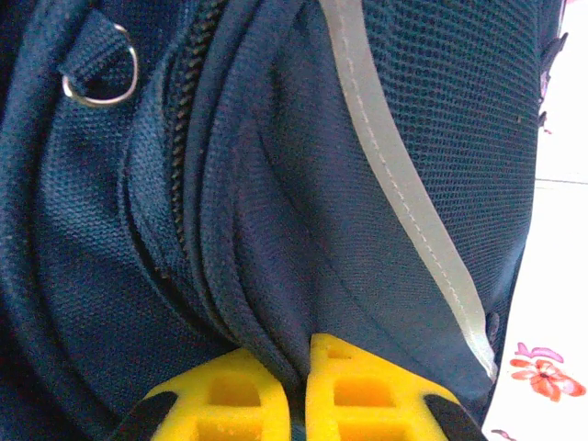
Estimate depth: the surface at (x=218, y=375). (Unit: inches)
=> The surface at (x=218, y=375) sits about 2.8 in away.
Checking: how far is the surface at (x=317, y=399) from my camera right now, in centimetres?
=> Around 6.2 cm.
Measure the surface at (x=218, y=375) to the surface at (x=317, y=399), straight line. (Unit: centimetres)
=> Roughly 2.0 cm.
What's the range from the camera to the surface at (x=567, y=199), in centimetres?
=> Somewhere near 69.7 cm.
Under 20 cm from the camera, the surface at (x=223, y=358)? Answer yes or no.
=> yes
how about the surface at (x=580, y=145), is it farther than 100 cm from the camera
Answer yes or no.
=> no
